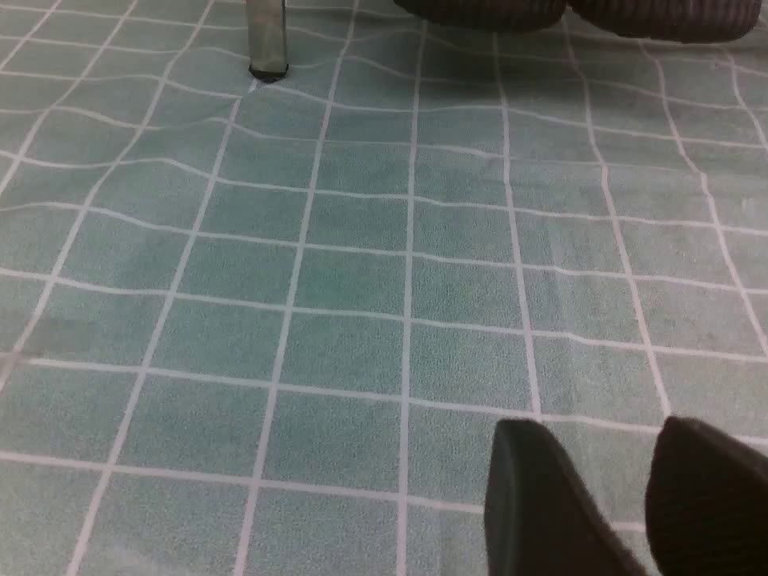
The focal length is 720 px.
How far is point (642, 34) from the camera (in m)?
0.357
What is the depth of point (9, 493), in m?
0.230
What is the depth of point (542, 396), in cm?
26.5
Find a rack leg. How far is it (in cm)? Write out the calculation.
Position in the image: (268, 39)
Edges: (247, 42), (286, 40)
Size in the image = sqrt((286 - 247)^2 + (42 - 40)^2) = 39 px
True size ≈ 2.1 cm
Depth = focal length * true size / size in the image = 720 * 2.1 / 39 = 38.8 cm
